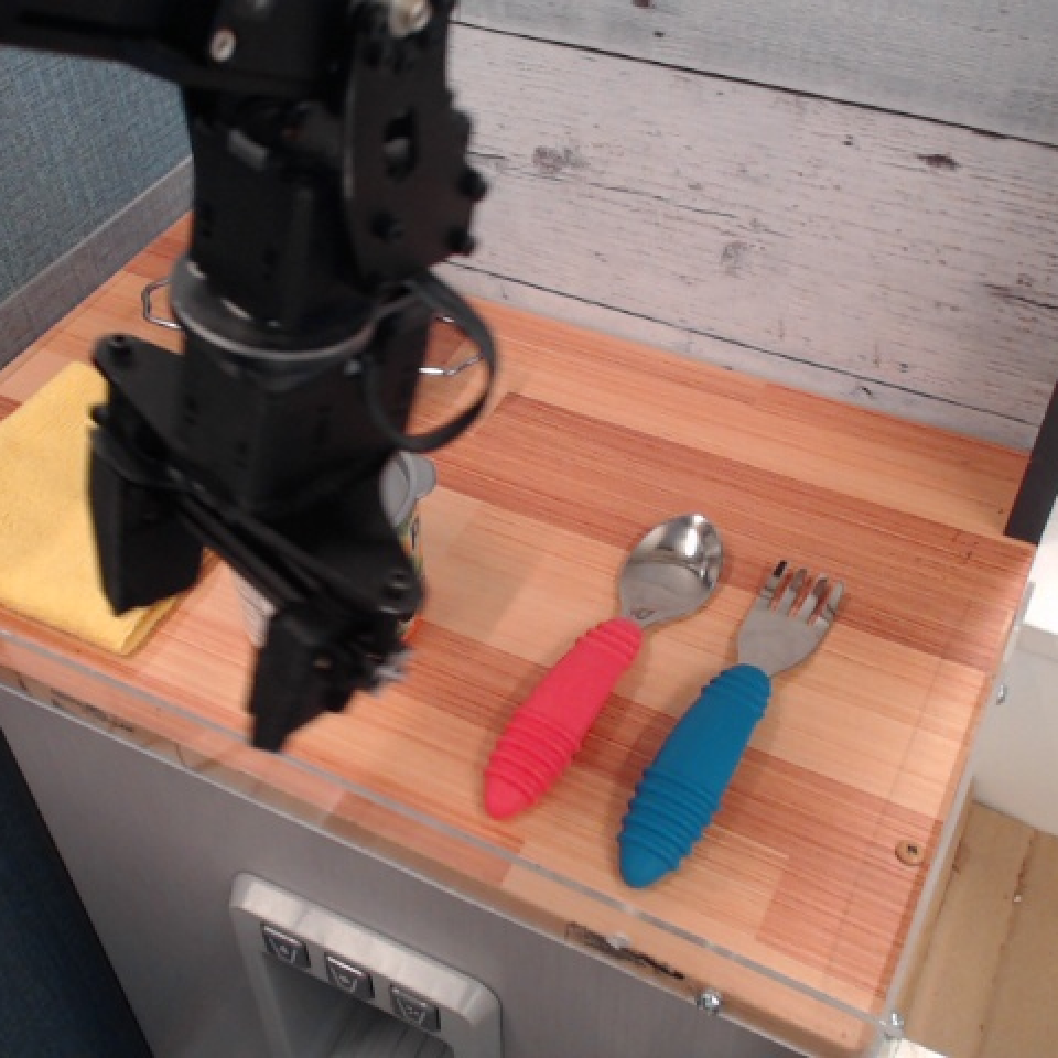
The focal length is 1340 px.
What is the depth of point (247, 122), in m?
0.234
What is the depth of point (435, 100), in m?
0.228
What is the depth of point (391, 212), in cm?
23.7
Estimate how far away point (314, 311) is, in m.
0.250
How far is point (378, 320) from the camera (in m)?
0.268
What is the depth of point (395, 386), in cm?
28.8
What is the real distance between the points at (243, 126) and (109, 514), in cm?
11.4
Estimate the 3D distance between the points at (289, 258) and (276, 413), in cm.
3.5
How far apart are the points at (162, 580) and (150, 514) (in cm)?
2.6
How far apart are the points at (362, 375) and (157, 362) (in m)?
0.059
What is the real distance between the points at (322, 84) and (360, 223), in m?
0.030
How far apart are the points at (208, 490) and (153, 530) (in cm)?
4.9
